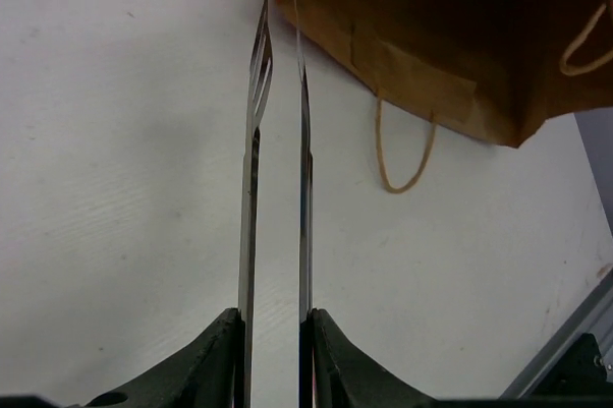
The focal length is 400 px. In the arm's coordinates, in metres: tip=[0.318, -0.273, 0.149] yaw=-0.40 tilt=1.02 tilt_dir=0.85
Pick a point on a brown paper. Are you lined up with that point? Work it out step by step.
Brown paper: at (471, 63)
Going straight down, the gripper lands at: (191, 300)
Offset right in the picture ≈ 0.280 m
Offset up in the picture ≈ 0.245 m
Picture right, in the arm's axes = (cos(yaw), sin(yaw)) = (cos(-0.40), sin(-0.40)) = (0.921, -0.389)
Picture up, in the arm's axes = (-sin(yaw), cos(yaw)) = (0.389, 0.921)
Move = offset right × picture right + offset up × picture up = 0.280 × (0.921, -0.389) + 0.245 × (0.389, 0.921) = (0.353, 0.117) m
New position = tip + move = (0.318, -0.273) + (0.353, 0.117) = (0.671, -0.156) m
Length of the move = √(0.353² + 0.117²) = 0.372 m
Lined up (within 0.02 m)? 0.372 ≥ 0.02, so no
